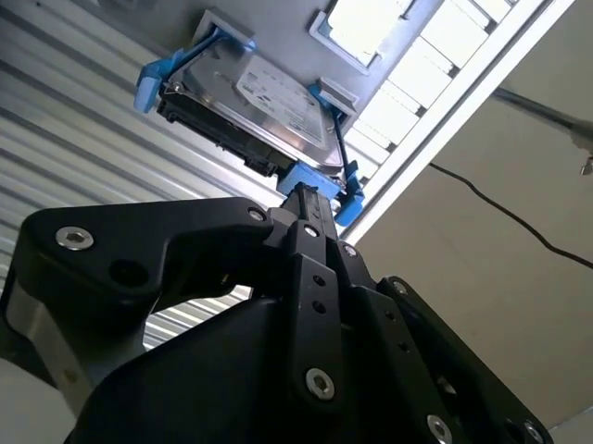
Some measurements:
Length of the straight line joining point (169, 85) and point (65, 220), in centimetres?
~10.3 cm
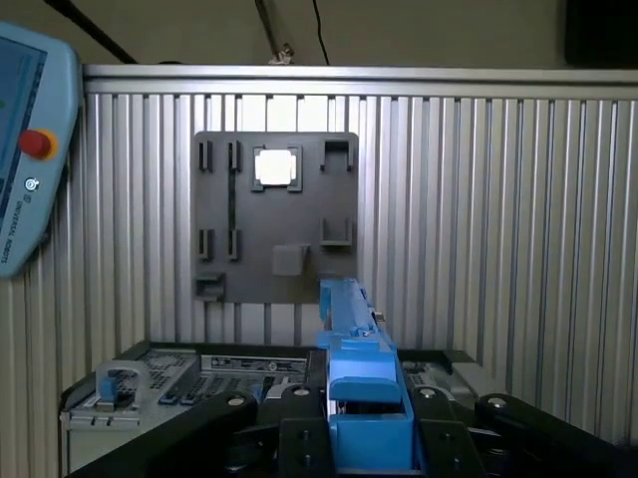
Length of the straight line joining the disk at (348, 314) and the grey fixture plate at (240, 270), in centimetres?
~34.2 cm
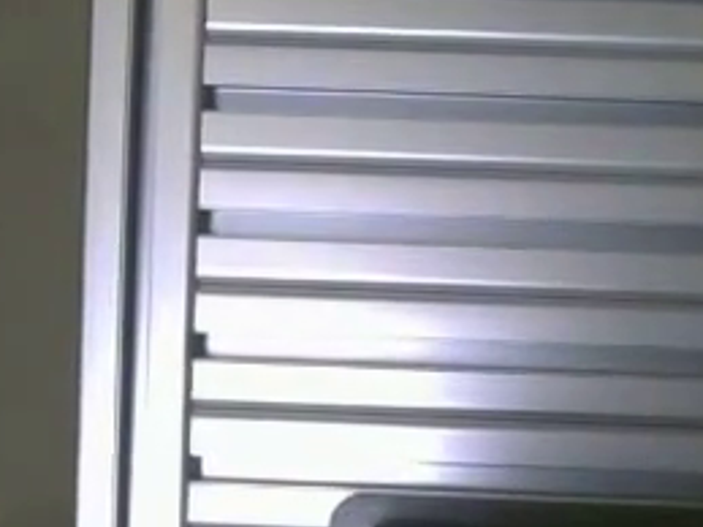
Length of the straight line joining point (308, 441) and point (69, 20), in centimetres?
~96.5 cm
